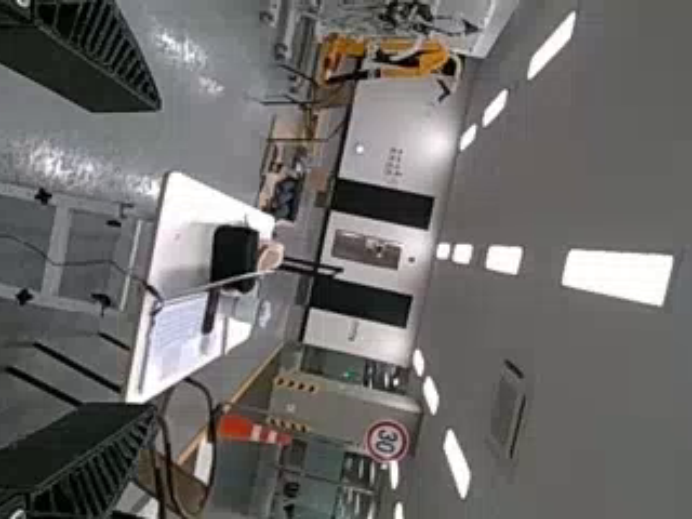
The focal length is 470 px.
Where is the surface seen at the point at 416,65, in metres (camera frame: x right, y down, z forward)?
(0.914, -2.525, 6.084)

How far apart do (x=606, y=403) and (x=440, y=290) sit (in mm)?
5974

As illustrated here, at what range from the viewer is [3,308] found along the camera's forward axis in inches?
62.54

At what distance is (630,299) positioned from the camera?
2.730m

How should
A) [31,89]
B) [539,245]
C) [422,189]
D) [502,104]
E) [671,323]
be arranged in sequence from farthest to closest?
1. [422,189]
2. [502,104]
3. [539,245]
4. [671,323]
5. [31,89]

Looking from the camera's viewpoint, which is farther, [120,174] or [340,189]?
[340,189]

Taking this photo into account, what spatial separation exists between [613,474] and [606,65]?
3.065m

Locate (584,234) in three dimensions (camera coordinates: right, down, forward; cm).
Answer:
(178.6, -18.7, 351.6)

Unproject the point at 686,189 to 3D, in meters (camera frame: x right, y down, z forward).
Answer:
(1.783, -0.369, 2.457)

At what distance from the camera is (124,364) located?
2.566 metres

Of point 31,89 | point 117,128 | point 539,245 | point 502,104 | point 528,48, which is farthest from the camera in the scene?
point 502,104

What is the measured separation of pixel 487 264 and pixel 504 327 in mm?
1347

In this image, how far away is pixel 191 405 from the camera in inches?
170.43

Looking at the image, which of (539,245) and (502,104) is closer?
(539,245)

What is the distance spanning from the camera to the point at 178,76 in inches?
98.22

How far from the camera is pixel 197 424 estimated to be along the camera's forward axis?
4607mm

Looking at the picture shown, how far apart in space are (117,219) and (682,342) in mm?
2473

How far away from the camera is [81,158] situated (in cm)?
186.0

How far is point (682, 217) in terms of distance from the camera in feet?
8.011

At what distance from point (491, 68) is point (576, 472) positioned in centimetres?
738.8

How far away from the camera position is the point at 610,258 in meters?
3.023

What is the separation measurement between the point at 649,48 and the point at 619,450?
101.99 inches

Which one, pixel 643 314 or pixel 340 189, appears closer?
pixel 643 314
